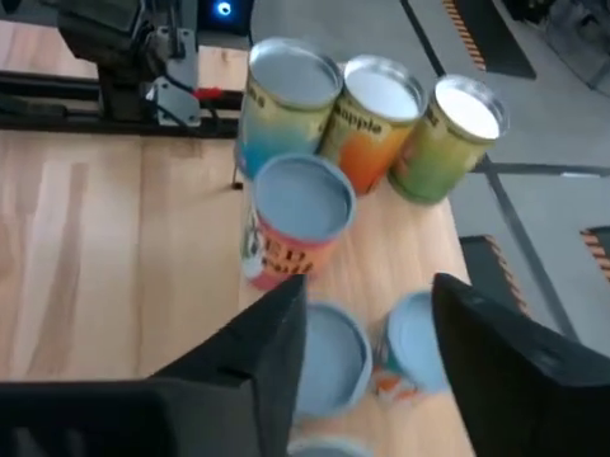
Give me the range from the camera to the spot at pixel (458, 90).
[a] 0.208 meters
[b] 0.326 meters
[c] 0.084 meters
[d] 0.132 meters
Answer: [b]
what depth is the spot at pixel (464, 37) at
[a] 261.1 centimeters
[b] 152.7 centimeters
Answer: [a]
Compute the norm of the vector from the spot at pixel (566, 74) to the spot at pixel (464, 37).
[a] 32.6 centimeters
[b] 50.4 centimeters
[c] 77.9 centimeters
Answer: [c]
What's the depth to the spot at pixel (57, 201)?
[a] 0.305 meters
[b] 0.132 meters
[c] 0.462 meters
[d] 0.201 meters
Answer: [c]
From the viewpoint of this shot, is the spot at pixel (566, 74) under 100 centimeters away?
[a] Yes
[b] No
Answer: [b]
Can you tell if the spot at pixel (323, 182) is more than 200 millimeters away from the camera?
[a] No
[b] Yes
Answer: [b]
